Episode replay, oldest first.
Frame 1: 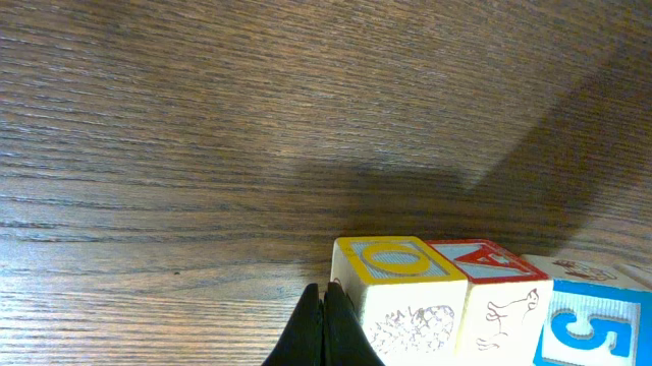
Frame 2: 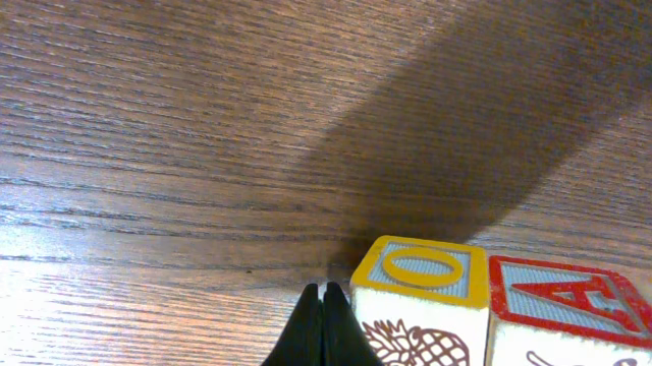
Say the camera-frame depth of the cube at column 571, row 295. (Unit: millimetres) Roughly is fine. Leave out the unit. 77
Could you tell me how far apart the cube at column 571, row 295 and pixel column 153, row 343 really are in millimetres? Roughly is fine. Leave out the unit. 114
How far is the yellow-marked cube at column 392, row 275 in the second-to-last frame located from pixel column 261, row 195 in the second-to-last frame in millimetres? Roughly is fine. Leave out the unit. 44
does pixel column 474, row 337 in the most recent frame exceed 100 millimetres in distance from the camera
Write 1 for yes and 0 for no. 0
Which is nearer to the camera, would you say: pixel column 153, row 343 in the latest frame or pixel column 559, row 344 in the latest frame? pixel column 559, row 344 in the latest frame
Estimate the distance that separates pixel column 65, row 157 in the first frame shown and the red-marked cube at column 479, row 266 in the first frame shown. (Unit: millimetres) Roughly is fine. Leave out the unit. 118
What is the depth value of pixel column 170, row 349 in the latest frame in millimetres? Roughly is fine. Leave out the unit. 101
